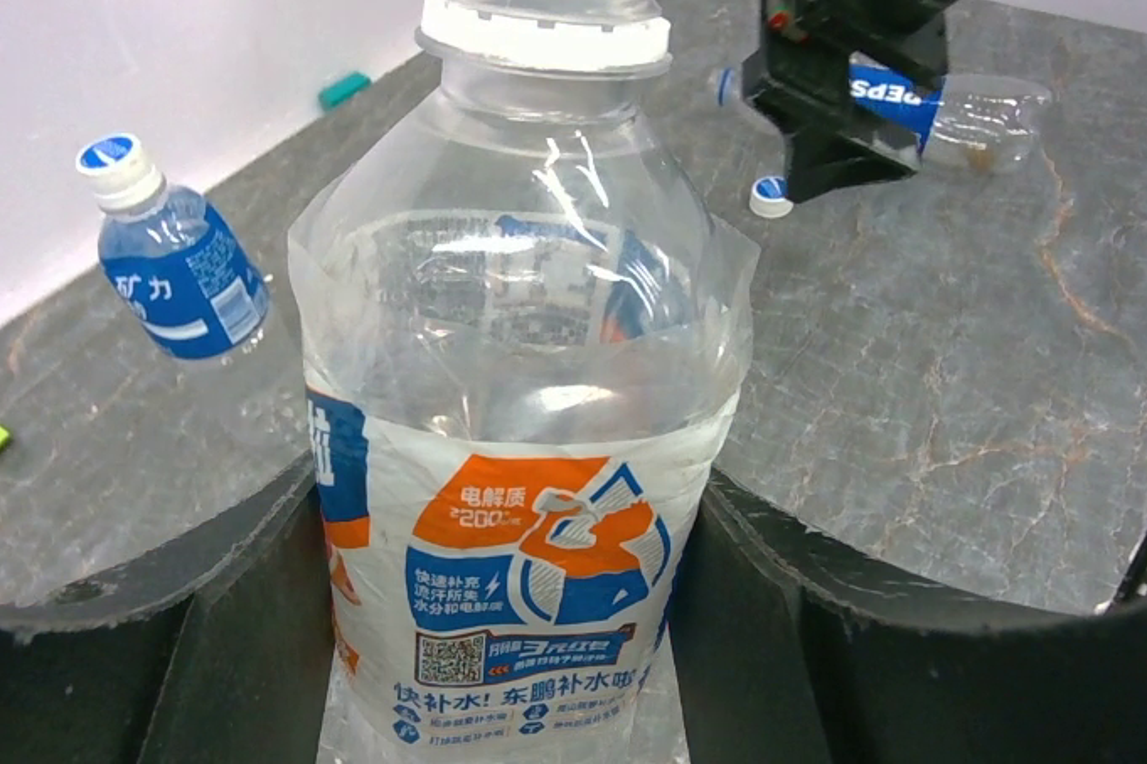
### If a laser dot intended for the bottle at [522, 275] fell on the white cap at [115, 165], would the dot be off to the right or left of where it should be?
Left

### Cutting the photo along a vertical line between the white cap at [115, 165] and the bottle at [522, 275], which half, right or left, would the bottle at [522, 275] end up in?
Right

